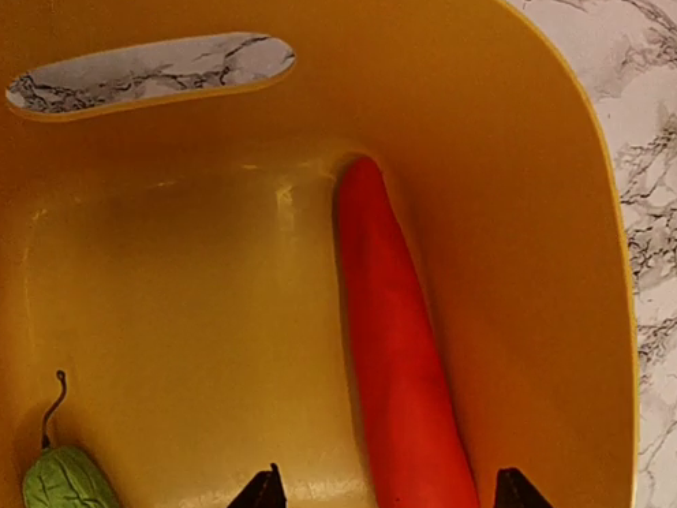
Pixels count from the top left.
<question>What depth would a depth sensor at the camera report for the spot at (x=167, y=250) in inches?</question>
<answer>About 7.1 inches</answer>
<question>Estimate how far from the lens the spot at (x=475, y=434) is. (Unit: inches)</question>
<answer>About 6.7 inches</answer>
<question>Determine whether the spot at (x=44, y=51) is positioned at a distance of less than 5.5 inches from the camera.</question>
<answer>Yes</answer>
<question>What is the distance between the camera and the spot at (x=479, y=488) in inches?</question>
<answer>About 6.8 inches</answer>
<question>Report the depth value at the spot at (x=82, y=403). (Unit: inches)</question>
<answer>About 6.8 inches</answer>
